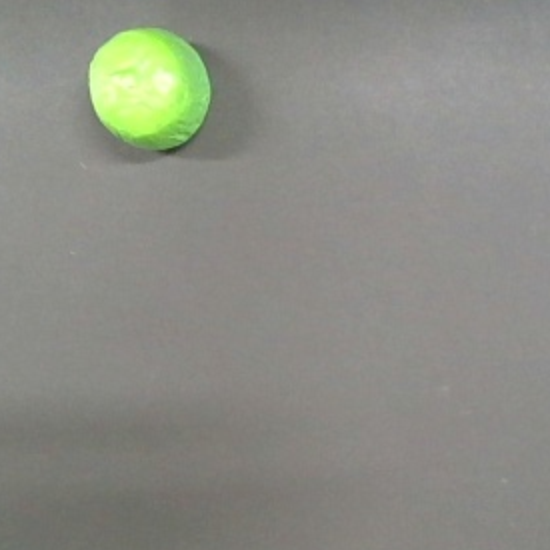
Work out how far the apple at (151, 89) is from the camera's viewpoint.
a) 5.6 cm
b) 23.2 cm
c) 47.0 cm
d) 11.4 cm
c) 47.0 cm
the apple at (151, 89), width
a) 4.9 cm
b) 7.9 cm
b) 7.9 cm
